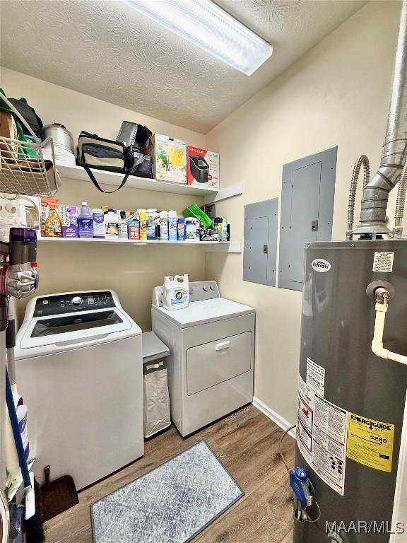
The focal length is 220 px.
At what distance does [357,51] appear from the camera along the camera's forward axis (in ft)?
3.88

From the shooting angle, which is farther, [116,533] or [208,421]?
[208,421]

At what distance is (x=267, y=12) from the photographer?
1161mm

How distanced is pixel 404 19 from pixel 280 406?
2.22 meters

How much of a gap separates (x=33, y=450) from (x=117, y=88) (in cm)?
245

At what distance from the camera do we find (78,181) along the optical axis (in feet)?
5.98

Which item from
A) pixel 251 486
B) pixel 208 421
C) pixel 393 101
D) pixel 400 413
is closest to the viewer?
pixel 400 413

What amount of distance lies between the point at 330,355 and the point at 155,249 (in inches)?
70.7

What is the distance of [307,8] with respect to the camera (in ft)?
3.76

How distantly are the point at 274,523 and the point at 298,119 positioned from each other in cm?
240

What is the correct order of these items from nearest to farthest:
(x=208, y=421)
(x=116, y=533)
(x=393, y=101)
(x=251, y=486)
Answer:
(x=393, y=101)
(x=116, y=533)
(x=251, y=486)
(x=208, y=421)

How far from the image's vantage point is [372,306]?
2.20 feet

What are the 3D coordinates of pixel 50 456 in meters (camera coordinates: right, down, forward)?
(-0.84, 1.02, 1.20)

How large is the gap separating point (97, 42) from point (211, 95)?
846mm

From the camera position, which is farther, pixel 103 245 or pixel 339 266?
pixel 103 245

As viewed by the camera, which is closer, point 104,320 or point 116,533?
point 116,533

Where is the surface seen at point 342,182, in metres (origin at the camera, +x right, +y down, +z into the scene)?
(0.82, -0.53, 1.29)

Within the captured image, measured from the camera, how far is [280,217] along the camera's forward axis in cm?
166

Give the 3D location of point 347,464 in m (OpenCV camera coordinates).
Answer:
(0.49, 0.65, 0.73)

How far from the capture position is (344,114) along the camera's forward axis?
4.13 feet

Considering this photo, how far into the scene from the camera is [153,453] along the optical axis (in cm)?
152

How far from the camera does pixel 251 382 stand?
196 centimetres

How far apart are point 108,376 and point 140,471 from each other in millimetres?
686
